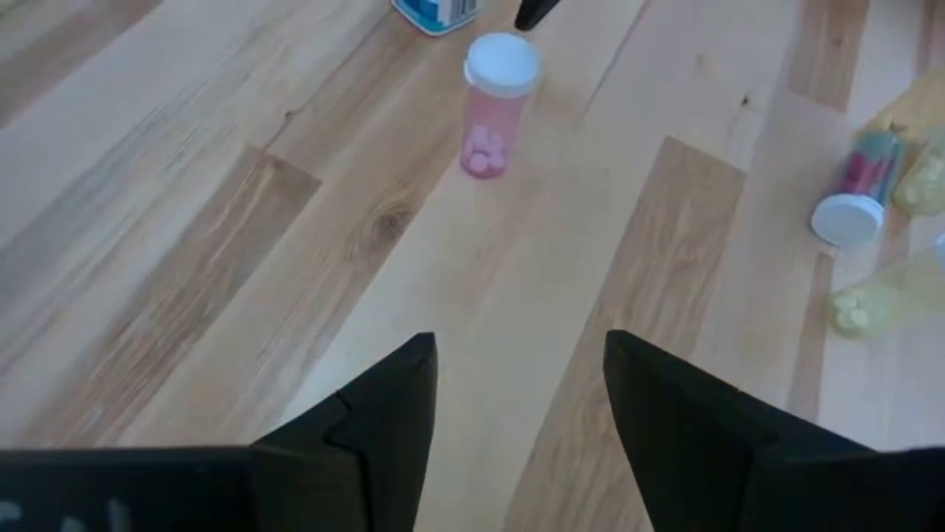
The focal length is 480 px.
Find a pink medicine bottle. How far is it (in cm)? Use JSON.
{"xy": [504, 64], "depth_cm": 17.3}
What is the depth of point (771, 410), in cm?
6.8
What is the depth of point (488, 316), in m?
0.20
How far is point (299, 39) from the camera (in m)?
0.25
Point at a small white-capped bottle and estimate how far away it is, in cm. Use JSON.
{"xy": [901, 296], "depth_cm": 22.6}
